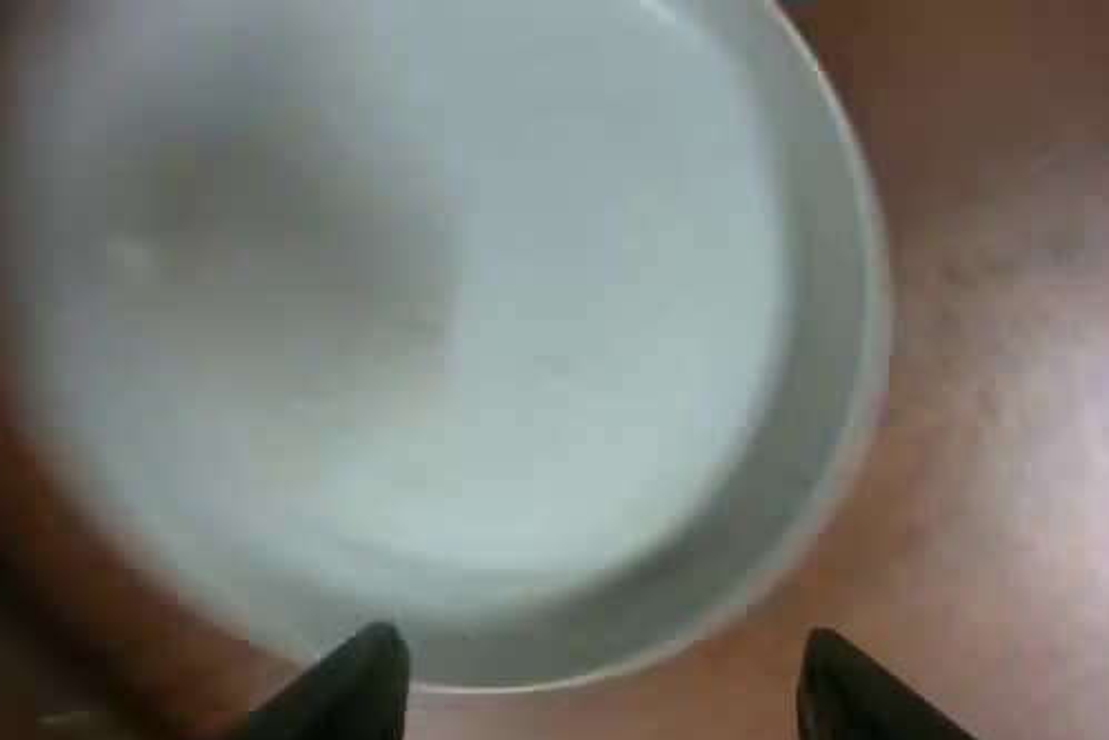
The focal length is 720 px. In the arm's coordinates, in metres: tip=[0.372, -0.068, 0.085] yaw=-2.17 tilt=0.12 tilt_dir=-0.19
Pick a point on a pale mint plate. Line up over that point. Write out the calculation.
Pale mint plate: pixel (450, 334)
Spot straight below the gripper: (617, 423)
Error right in the image ≈ -0.043 m
Error up in the image ≈ 0.022 m
Image right, in the arm's axes = (cos(yaw), sin(yaw)) = (cos(-2.17), sin(-2.17)) = (-0.564, -0.826)
Image up, in the arm's axes = (-sin(yaw), cos(yaw)) = (0.826, -0.564)
Move = error right · image right + error up · image up = -0.043 · (-0.564, -0.826) + 0.022 · (0.826, -0.564) = (0.042, 0.023) m
Target = tip + move = (0.372, -0.068) + (0.042, 0.023) = (0.414, -0.045) m
Distance to move = √(0.042² + 0.023²) = 0.048 m
Lined up before moving (within 0.02 m)? 0.048 ≥ 0.02, so no
